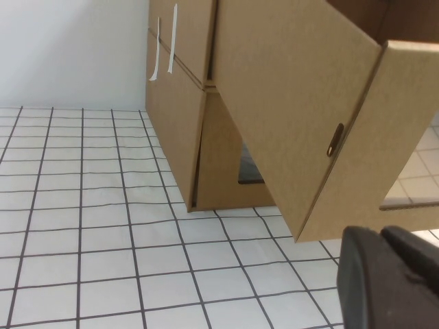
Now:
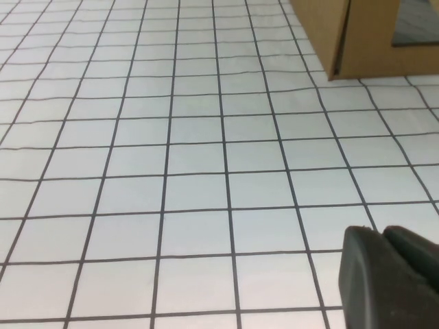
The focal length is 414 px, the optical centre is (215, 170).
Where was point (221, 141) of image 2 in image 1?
[75, 281]
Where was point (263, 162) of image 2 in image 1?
[119, 303]
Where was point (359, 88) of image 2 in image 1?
[214, 219]
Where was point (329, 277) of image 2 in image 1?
out of view
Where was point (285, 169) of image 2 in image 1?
[140, 309]
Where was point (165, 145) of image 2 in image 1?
[12, 290]
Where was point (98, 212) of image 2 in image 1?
out of view
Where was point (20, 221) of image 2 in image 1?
out of view
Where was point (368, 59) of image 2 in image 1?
[220, 194]
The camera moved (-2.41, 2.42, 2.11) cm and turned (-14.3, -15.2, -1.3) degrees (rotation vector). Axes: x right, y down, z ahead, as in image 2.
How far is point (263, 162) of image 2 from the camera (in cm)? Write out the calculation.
Match in image 1: (119, 303)
Lens distortion: small
Without the rotation = (119, 303) rotated by (14.3, 15.2, 1.3) degrees = (231, 192)
Parallax in x = 231 - 263 = -32 px
Pixels from centre = 231 - 215 = 16 px
Depth = (focal length · move right - pixels from centre · move ahead) / parallax = (414 · (-2.41) - 16 · 2.11) / (-32) = (-997.74 - 33.76) / (-32) = -1031.5 / (-32) = 32.2 cm
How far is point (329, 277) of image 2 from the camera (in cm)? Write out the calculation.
Match in image 1: out of view, so can't triangulate
Depth by eye ≈ 25.0 cm
